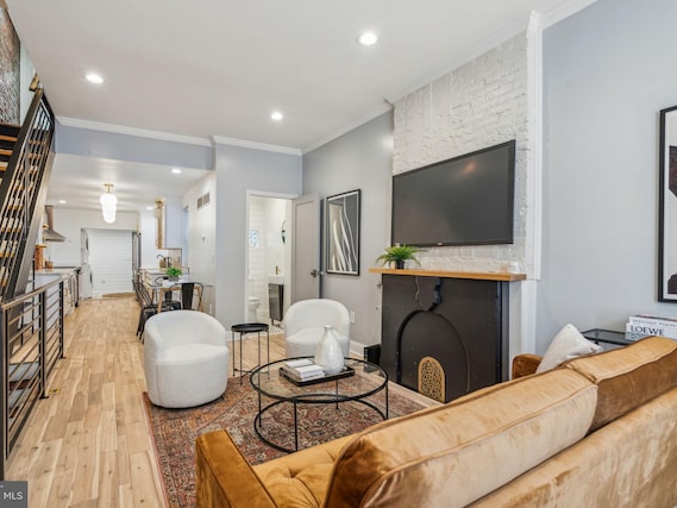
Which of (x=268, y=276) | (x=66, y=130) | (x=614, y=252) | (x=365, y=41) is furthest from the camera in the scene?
(x=268, y=276)

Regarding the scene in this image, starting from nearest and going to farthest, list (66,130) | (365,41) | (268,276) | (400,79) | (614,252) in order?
(614,252) < (365,41) < (400,79) < (66,130) < (268,276)

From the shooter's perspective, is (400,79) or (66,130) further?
(66,130)

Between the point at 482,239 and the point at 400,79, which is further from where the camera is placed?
the point at 400,79

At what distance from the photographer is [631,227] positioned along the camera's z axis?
2.24 meters

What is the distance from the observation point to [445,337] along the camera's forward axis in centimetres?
307

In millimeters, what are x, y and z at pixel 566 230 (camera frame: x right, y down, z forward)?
(1544, -161, 2548)

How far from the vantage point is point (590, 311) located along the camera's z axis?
2.42 metres

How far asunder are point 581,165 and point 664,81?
0.57 m

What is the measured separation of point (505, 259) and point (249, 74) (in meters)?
2.78

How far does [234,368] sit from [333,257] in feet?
6.35

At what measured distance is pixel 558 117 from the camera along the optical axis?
2.61m

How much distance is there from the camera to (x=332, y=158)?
508 centimetres

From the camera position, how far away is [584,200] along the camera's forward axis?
96.9 inches

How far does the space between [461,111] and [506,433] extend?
293cm

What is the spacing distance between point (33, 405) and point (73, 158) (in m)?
3.36

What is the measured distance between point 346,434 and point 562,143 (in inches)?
97.0

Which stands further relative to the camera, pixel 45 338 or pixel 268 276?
pixel 268 276

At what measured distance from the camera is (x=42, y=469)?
2.01 meters

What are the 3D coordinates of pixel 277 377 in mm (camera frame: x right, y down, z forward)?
(-399, 808, 2388)

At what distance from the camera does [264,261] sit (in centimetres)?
744

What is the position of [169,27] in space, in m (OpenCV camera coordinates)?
(-1.27, -1.69, 2.71)

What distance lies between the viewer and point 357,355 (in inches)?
175
